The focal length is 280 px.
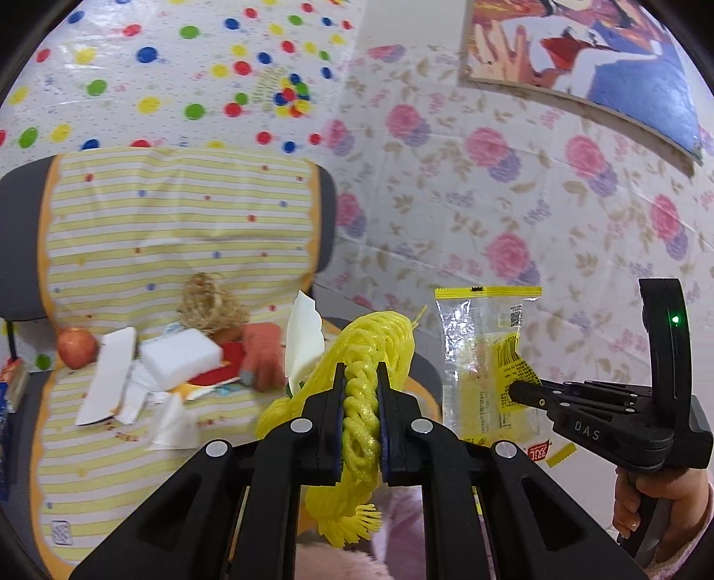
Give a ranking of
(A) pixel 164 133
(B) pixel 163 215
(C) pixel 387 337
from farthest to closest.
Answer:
(A) pixel 164 133 → (B) pixel 163 215 → (C) pixel 387 337

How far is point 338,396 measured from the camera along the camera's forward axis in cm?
9.3

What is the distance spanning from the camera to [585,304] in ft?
1.544

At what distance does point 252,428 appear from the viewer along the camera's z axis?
0.896ft

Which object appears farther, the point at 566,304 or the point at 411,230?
the point at 411,230

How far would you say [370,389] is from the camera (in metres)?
0.098

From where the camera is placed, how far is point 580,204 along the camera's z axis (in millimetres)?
436

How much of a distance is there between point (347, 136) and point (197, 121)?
47.0 centimetres

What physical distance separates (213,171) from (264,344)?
326mm

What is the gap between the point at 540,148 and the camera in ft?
1.506

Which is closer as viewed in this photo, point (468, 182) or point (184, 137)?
point (184, 137)

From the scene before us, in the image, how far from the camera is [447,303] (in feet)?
0.781

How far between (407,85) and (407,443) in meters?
0.863

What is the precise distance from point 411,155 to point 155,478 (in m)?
0.820

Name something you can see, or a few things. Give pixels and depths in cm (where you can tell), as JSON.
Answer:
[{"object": "yellow foam net", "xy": [366, 353]}, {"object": "chair", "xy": [179, 223], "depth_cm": 37.2}]

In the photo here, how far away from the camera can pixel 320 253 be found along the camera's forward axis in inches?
23.48

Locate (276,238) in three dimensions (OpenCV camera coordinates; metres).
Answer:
(-0.163, -0.130, 0.517)

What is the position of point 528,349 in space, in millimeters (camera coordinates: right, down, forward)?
(412, 111, 574)
